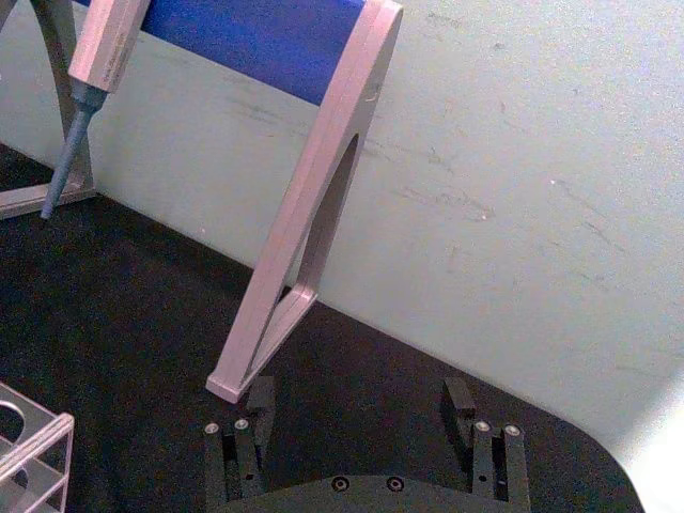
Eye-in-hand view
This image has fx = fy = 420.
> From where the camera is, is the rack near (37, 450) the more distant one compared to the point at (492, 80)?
nope
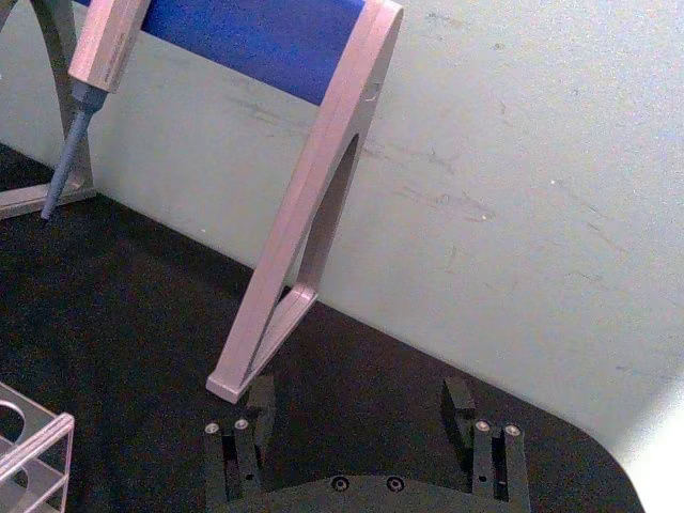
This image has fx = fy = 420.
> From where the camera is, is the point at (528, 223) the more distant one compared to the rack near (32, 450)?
yep
